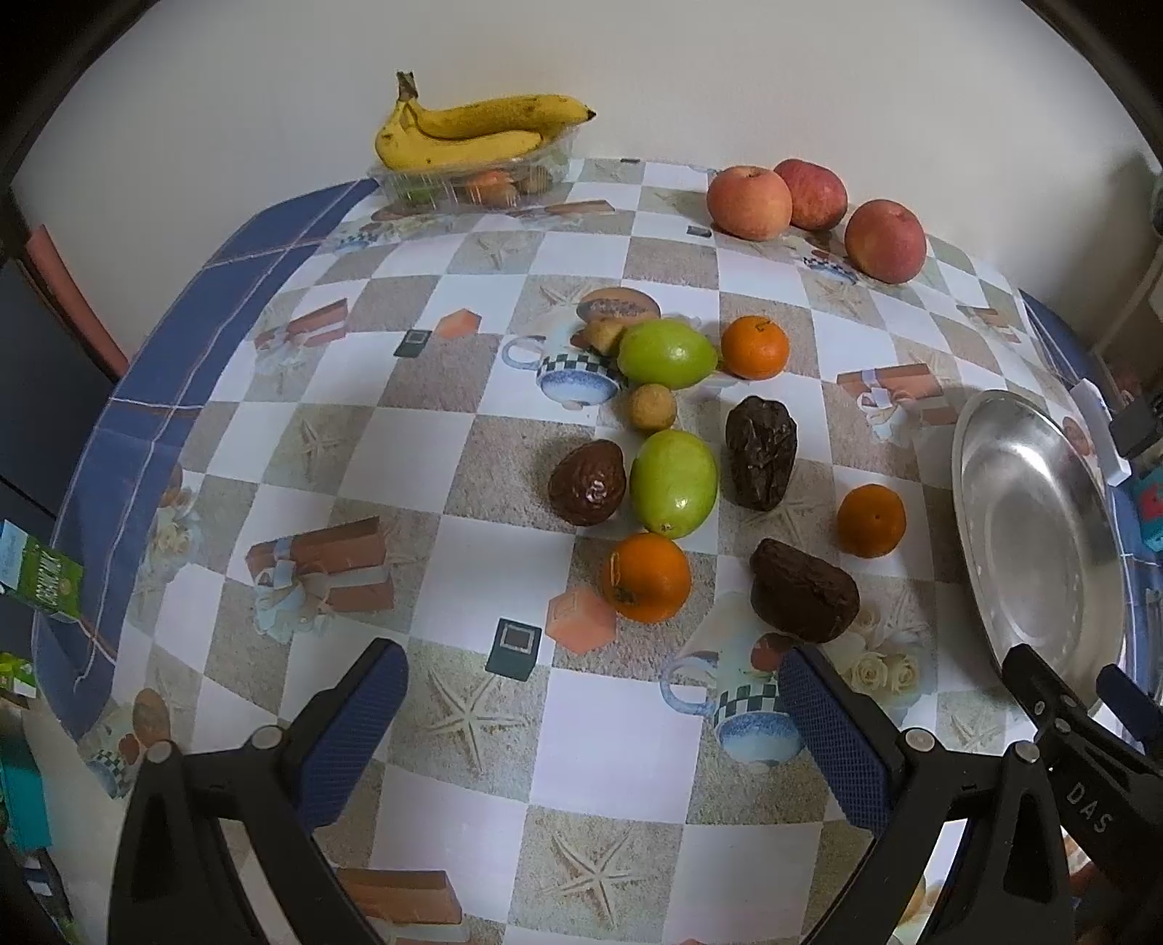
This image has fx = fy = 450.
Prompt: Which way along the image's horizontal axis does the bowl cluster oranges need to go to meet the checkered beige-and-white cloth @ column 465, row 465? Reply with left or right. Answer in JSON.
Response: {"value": "left"}

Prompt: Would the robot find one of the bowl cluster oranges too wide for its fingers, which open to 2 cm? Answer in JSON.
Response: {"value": true}

